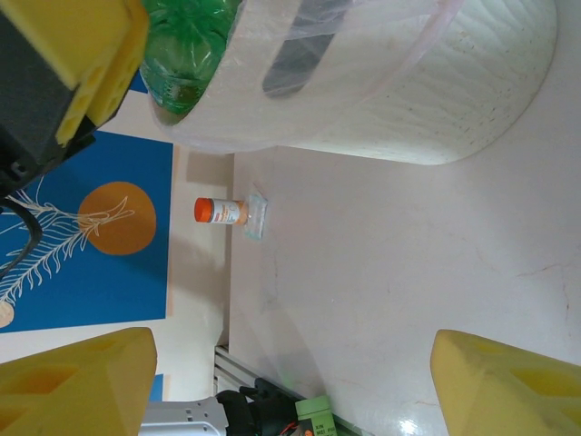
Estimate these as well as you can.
Prompt: Depth of pixel column 265, row 88 from the viewer? I need it in cm.
Response: 18.4 cm

Prompt: Find the depth of pixel column 540, row 273. I need it in cm.
Response: 31.4 cm

Prompt: Compare the depth of pixel column 86, row 351 and pixel column 260, row 393; which is closer to the camera?
Response: pixel column 86, row 351

Prompt: How far is pixel column 127, row 367 from me, looking through this camera? I need it in cm.
Response: 7.9 cm

Prompt: Pixel column 26, row 120 vs pixel column 94, row 182: is the first one nearer the camera? Return a boolean.
Response: true

Prompt: How far is pixel column 26, row 120 located from pixel column 127, row 367? I need it in cm.
Response: 10.6 cm

Prompt: How far is pixel column 260, row 393 away from pixel column 94, row 182? I need it in cm.
Response: 54.9 cm

